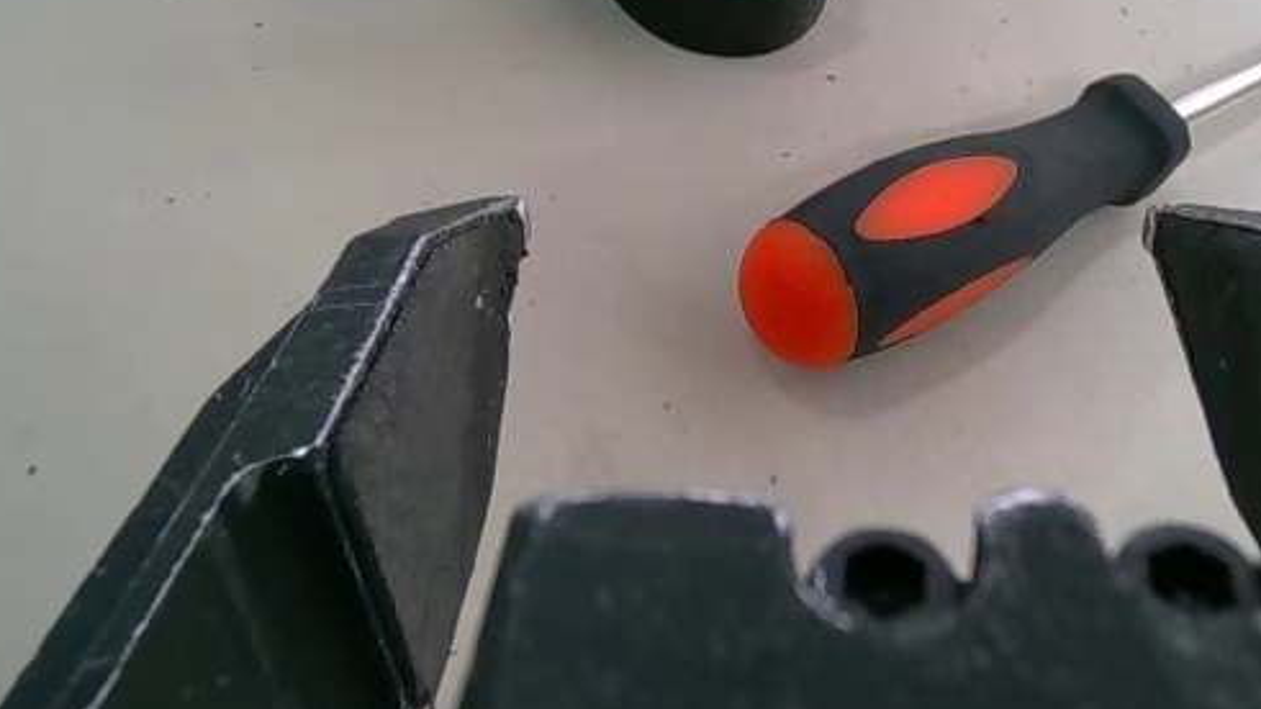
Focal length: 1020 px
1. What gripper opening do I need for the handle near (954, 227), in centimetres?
2.5 centimetres
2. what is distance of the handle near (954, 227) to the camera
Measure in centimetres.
15.4 centimetres
